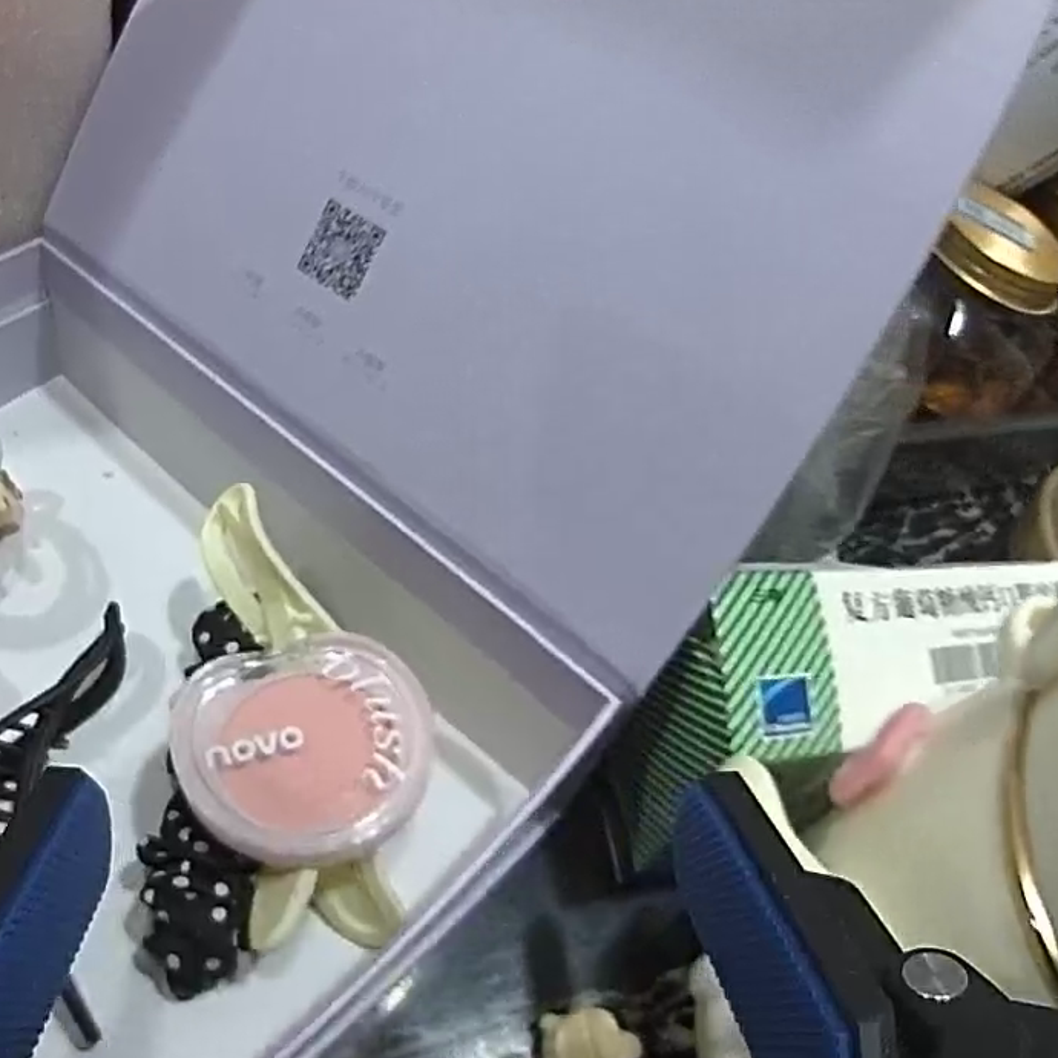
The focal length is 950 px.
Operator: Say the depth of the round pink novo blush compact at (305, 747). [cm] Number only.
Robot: 19.3
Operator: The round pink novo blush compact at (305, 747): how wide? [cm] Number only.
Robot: 5.4
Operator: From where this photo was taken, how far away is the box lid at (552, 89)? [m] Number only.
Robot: 0.181
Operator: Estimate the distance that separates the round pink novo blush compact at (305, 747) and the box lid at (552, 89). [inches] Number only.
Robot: 5.8
